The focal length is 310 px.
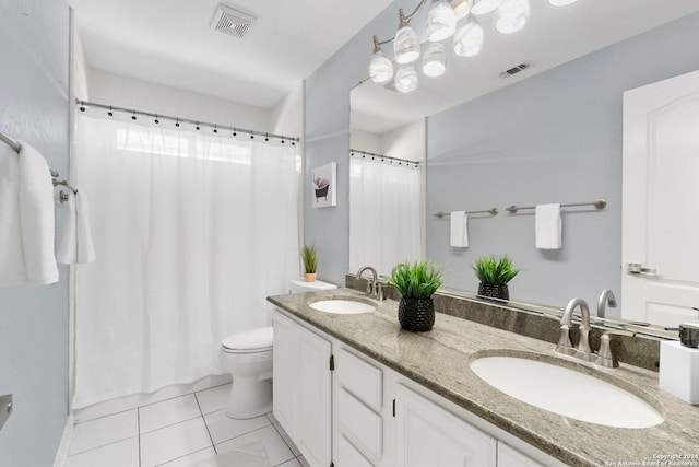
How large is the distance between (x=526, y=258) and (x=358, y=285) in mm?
1103

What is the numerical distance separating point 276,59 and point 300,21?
467mm

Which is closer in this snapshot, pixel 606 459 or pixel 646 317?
pixel 606 459

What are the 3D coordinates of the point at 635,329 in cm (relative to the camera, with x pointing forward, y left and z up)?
(91, -83, -28)

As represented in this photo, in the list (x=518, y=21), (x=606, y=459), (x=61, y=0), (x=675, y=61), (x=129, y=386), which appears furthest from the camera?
(x=129, y=386)

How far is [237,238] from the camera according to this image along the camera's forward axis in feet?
8.13

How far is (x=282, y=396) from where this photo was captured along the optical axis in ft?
5.63

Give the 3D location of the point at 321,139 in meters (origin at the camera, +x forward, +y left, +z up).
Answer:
(2.51, 0.22, 0.75)

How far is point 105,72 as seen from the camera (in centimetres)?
249

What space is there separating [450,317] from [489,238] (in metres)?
0.39

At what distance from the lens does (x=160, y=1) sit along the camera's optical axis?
179 centimetres

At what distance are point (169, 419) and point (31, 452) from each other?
3.18ft

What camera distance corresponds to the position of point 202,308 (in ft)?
7.67

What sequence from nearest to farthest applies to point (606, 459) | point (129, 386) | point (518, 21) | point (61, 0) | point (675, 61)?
point (606, 459)
point (675, 61)
point (518, 21)
point (61, 0)
point (129, 386)

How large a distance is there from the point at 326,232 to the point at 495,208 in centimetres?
143

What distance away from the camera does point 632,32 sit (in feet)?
2.97

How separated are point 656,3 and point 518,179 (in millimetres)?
581

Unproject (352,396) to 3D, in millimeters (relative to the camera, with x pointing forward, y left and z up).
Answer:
(1165, -10, -605)

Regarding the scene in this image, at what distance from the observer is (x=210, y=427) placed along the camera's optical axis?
1.92m

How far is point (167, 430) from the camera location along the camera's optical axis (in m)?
1.89

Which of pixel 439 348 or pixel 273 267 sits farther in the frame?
pixel 273 267

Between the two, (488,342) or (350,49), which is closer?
(488,342)

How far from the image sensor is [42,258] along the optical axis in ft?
2.23
